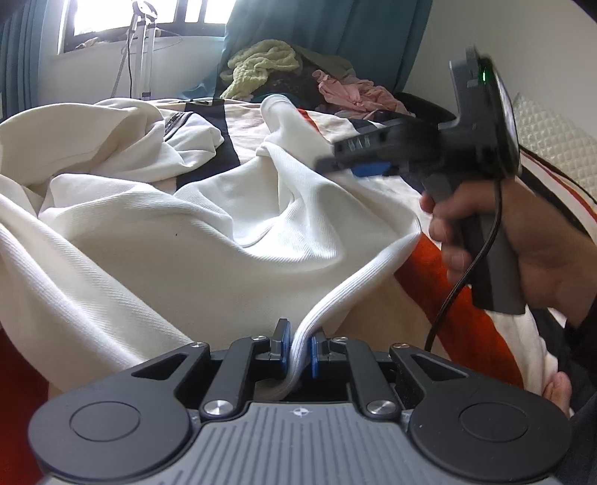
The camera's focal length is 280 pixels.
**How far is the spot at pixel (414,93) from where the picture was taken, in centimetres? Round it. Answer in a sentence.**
The distance between the lens and the spot at pixel (414,93) is 176 cm.

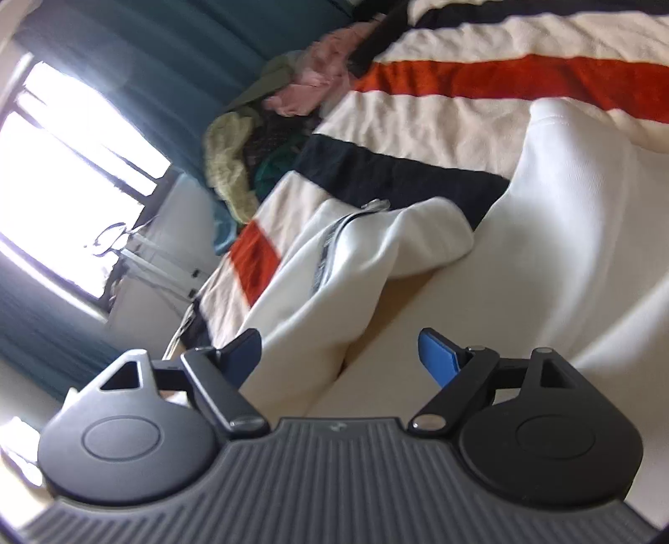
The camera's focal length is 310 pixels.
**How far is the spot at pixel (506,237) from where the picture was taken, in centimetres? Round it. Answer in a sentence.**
The distance between the lens and the spot at pixel (506,237) is 19 cm.

